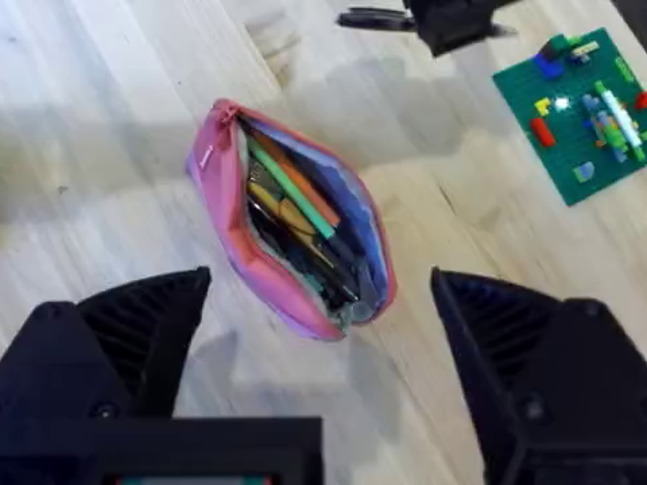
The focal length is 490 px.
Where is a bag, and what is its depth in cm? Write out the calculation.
Position in the image: (298, 231)
Edge pixels: (209, 114), (373, 319)
Size in pixels = √((373 - 209)² + (319 - 114)²) = 263 px
Real size ≈ 21.4 cm
Distance = focal length × real size / size in pixels = 490 × 21.4 / 263 = 39.9 cm
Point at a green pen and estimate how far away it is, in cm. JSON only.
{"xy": [289, 189], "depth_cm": 41.5}
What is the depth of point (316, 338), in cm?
43.9
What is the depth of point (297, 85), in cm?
49.0
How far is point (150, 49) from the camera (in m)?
0.472
